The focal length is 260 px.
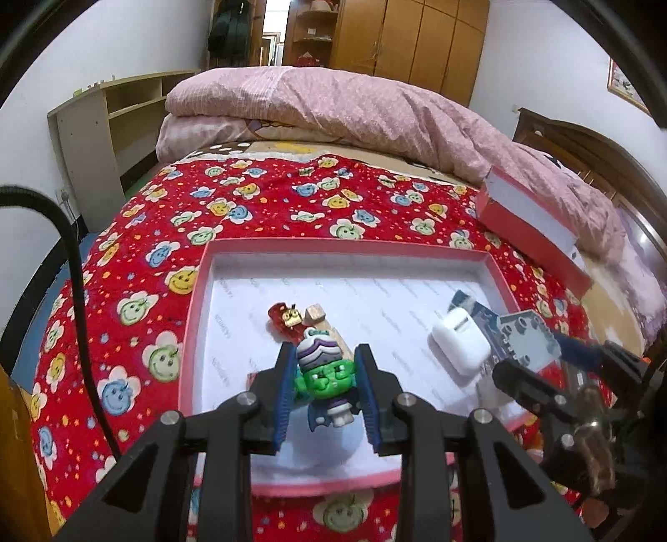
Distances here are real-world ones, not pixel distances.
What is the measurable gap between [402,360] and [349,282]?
3.17 inches

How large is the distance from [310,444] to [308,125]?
2.074 feet

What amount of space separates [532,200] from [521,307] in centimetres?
32.8

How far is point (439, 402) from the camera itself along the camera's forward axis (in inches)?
6.62

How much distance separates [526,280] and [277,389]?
1.153 feet

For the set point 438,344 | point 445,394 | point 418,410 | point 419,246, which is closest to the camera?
point 418,410

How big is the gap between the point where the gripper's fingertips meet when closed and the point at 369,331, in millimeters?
76

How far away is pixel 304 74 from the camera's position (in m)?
0.552

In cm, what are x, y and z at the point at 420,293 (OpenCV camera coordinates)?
(9.2, 0.8, 22.8)

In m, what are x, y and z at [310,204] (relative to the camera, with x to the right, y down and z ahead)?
(-0.016, -0.105, 0.323)

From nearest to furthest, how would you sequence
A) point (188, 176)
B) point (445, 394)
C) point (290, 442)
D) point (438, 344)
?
point (290, 442) < point (445, 394) < point (438, 344) < point (188, 176)

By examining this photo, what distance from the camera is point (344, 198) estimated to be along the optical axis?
33.0 centimetres

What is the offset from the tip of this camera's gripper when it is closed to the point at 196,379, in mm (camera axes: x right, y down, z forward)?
(-82, 27, 13)

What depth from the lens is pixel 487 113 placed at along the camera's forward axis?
5.932 ft

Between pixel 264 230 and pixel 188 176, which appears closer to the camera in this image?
pixel 264 230

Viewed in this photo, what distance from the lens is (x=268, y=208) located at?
0.306 metres

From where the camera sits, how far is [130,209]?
0.976 ft

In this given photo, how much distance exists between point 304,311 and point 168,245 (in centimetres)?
16.3

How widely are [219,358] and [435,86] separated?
3.146m

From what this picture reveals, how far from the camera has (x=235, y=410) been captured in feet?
0.224

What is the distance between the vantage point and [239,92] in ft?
1.555

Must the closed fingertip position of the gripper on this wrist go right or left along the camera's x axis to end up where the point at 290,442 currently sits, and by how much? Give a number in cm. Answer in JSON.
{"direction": "left", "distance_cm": 1.9}

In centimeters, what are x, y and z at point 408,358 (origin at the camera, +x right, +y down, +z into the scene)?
(6.8, 5.8, 18.7)

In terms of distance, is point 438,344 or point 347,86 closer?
point 438,344

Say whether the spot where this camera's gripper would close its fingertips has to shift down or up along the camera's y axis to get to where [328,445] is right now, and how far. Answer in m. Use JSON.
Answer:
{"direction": "down", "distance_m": 0.062}

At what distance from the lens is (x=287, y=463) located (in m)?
0.122

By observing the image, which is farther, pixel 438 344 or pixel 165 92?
pixel 165 92
